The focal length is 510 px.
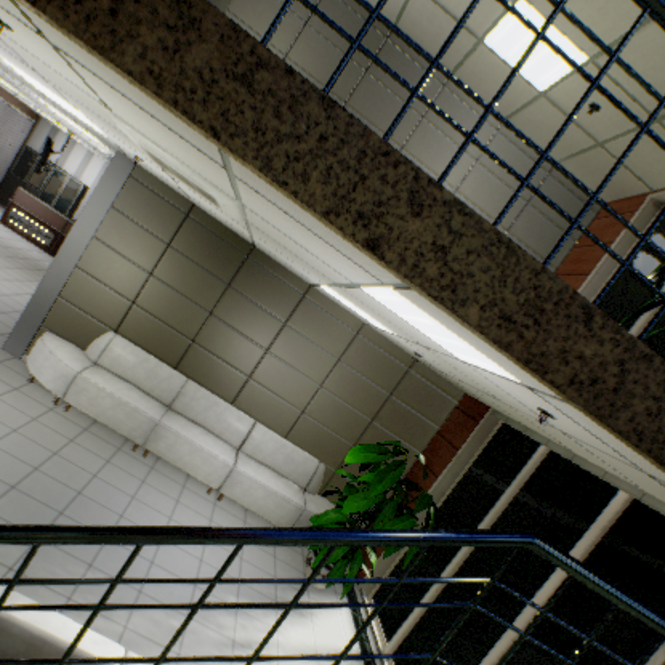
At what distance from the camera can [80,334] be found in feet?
24.4

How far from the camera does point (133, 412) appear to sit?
22.2 feet

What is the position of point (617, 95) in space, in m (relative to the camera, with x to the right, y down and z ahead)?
(3.11, -2.55, 6.16)

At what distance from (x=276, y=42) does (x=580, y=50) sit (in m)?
3.82

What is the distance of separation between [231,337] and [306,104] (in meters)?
6.27

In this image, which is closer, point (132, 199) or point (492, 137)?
point (132, 199)

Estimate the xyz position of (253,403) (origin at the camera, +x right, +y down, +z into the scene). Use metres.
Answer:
(-1.23, 1.12, 7.83)

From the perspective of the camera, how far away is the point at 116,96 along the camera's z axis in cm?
280

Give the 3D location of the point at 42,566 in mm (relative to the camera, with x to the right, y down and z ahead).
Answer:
(-2385, 1925, 3898)

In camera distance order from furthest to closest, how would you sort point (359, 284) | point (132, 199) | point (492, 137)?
point (492, 137) → point (132, 199) → point (359, 284)

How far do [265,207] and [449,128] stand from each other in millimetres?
5636

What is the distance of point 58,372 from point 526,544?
21.3ft

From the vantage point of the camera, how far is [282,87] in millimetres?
1639

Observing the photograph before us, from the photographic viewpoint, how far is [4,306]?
893cm

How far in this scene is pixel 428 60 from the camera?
188 centimetres

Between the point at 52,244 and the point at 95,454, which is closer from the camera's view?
the point at 95,454

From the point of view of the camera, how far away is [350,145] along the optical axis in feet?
5.51

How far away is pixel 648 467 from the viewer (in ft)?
9.34

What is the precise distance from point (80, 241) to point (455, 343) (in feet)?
20.0

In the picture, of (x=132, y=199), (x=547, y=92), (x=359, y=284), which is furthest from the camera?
(x=132, y=199)

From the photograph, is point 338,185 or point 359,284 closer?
point 338,185

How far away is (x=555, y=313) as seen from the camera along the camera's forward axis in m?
1.81

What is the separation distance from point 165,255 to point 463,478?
5301mm
